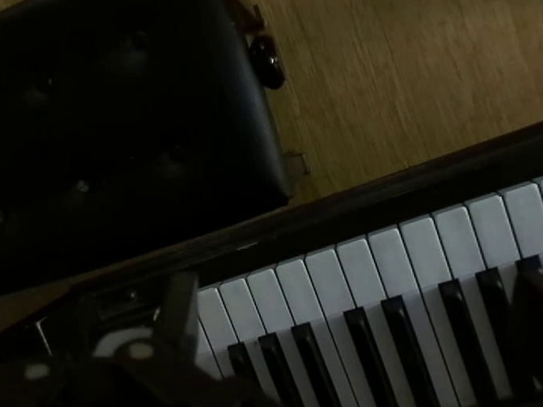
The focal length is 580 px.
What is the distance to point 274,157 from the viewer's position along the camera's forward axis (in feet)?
2.33

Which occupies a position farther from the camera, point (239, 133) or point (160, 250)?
point (160, 250)

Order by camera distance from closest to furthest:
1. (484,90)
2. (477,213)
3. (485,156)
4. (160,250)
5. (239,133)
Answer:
1. (477,213)
2. (485,156)
3. (239,133)
4. (160,250)
5. (484,90)

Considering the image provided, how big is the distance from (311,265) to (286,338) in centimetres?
6.1

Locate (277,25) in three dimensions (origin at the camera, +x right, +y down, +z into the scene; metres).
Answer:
(0.009, -0.346, 1.151)

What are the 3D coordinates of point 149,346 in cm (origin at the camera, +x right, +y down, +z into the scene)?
(-2.4, 2.9, 11.4)

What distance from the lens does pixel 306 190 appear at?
1.19m

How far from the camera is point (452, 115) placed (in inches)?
44.32

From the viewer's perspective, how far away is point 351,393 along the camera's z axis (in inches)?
17.33

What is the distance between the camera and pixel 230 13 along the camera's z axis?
0.70 m

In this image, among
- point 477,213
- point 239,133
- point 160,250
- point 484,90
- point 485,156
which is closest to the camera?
point 477,213

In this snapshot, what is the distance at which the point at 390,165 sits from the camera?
1.15 meters

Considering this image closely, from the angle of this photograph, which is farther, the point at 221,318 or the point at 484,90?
the point at 484,90

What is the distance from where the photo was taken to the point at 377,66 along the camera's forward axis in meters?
1.13

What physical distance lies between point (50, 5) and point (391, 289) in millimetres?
553

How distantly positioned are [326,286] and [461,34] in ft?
2.74

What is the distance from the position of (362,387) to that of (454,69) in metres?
0.83

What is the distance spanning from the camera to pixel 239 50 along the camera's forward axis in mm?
694

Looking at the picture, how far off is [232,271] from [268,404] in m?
0.36

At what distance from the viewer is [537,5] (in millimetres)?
1086

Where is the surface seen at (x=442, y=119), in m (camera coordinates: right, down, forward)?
(0.322, -0.158, 1.129)

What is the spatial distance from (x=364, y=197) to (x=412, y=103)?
28.95 inches

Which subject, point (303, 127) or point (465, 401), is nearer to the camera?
point (465, 401)
